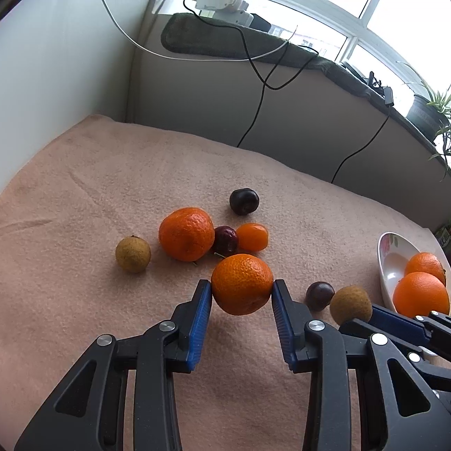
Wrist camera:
Which way would a fan aimed from the brown round fruit @ (x=133, y=252) at the bigger mandarin @ (x=241, y=279) push the air, right or left as seen by the camera?
Answer:
right
After releasing the bigger mandarin @ (x=241, y=279), which way in the camera image should the wrist move to get to the brown round fruit @ (x=133, y=252), right or left?
Answer:
left
